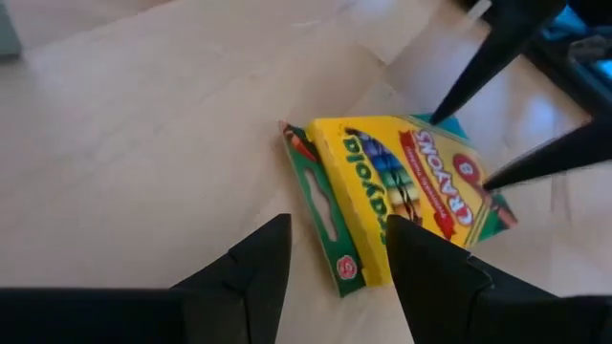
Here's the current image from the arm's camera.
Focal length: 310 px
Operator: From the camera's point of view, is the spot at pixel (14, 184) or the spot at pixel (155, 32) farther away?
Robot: the spot at pixel (155, 32)
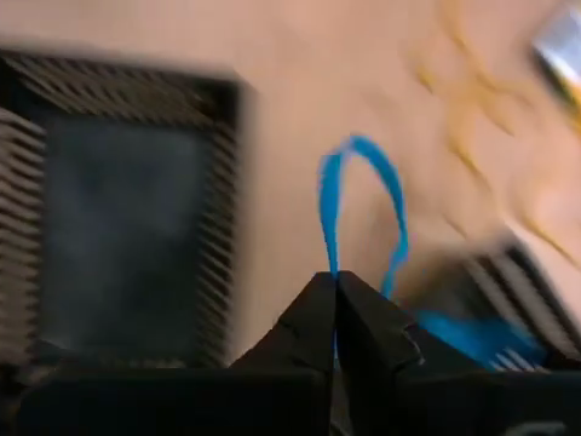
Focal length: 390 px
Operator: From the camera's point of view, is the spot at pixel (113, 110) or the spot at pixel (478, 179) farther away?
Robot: the spot at pixel (478, 179)
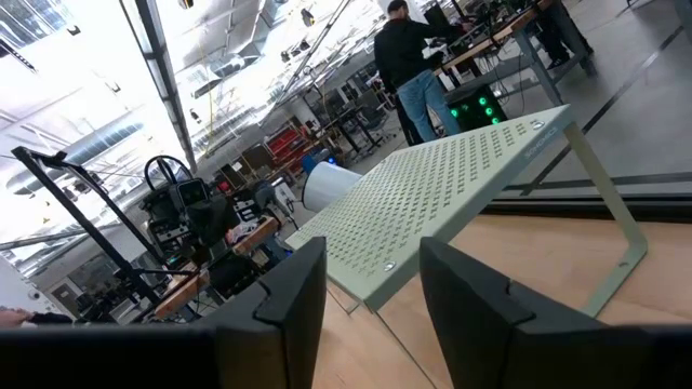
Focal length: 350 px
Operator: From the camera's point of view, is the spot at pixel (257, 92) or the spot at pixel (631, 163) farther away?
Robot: the spot at pixel (257, 92)
